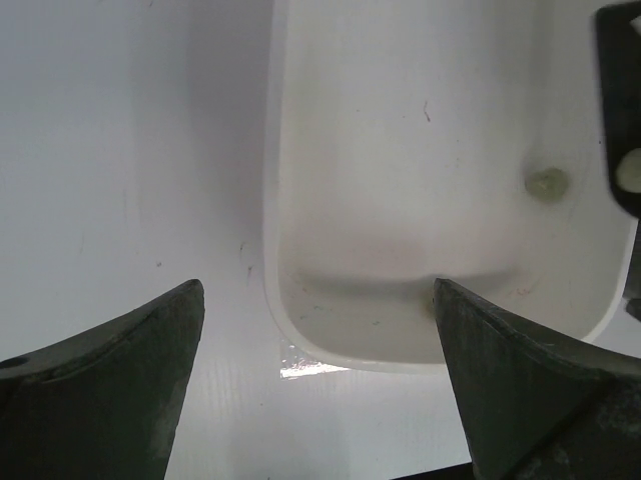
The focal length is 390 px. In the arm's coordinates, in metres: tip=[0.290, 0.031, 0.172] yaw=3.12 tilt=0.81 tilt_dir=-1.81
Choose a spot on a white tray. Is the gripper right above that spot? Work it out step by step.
White tray: pixel (413, 110)
Spot straight below the gripper: (274, 247)
Error right in the image ≈ 0.115 m
Error up in the image ≈ 0.110 m
Image right, in the arm's axes = (cos(yaw), sin(yaw)) = (cos(3.12), sin(3.12)) = (-1.000, 0.022)
Image up, in the arm's axes = (-sin(yaw), cos(yaw)) = (-0.022, -1.000)
Move = error right * image right + error up * image up = 0.115 * (-1.000, 0.022) + 0.110 * (-0.022, -1.000) = (-0.117, -0.107) m
Target = tip + move = (0.290, 0.031) + (-0.117, -0.107) = (0.173, -0.076) m
Length of the move = sqrt((-0.117)^2 + (-0.107)^2) = 0.159 m
Lined up (within 0.02 m)? 0.159 >= 0.02, so no
